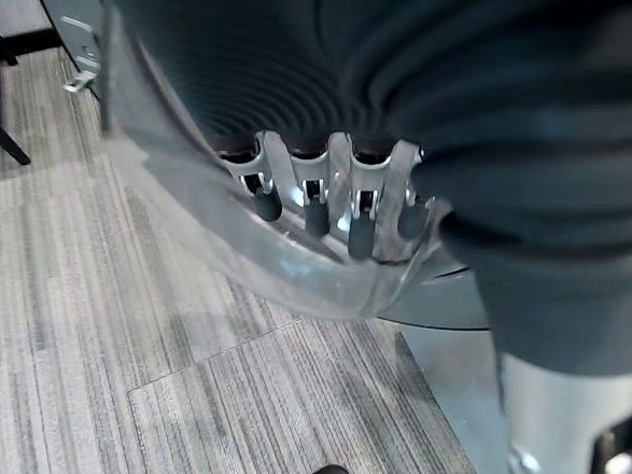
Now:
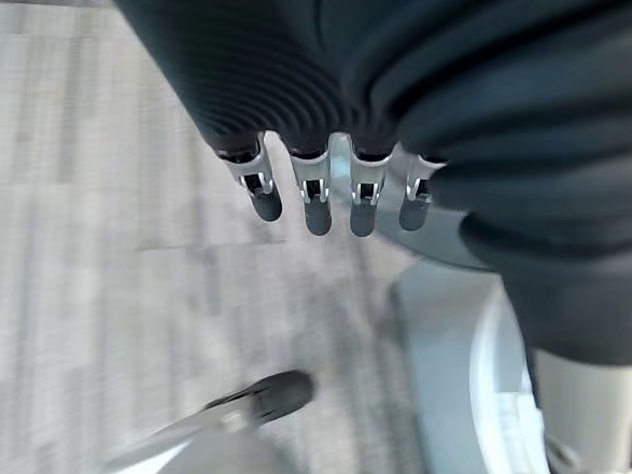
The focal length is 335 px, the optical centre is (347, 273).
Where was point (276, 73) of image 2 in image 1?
on the gripper
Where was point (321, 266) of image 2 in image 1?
[318, 341]
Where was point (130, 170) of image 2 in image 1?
[101, 311]
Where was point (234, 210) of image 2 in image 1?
[214, 314]
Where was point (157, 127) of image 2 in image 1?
[117, 258]
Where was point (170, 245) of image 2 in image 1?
[159, 374]
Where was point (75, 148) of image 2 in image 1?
[43, 307]
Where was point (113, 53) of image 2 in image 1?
[57, 200]
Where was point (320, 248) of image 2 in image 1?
[311, 323]
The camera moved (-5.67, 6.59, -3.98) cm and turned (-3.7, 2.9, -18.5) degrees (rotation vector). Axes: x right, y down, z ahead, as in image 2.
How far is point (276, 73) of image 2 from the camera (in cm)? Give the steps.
Match in image 1: it moves with the camera, so can't triangulate
Estimated depth ≈ 6.6 cm
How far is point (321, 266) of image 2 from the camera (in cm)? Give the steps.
Match in image 1: (318, 341)
Lens distortion: small
With the camera's turn undone = (318, 341) rotated by (3.7, -2.9, 18.5) degrees = (285, 304)
Disparity in y = 304 − 266 = 38 px
Pixels from centre = 304 − 273 = 31 px
Depth = (focal length × move down − pixels from centre × move ahead) / disparity = (335 × 6.59 − 31 × (-3.98)) / 38 = (2207.65 − (-123.38)) / 38 = 2331.03 / 38 = 61.3 cm
